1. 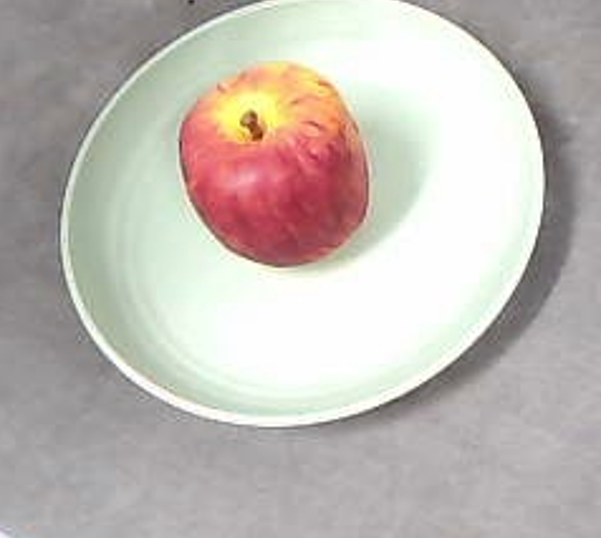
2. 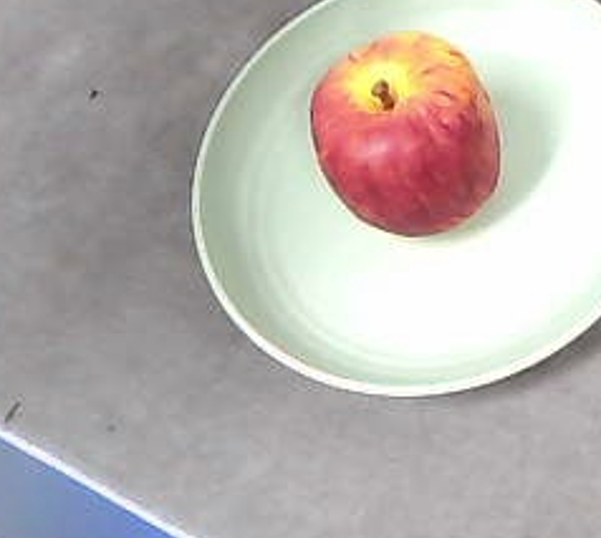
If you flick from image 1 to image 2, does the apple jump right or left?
Right.
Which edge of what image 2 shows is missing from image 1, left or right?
Left.
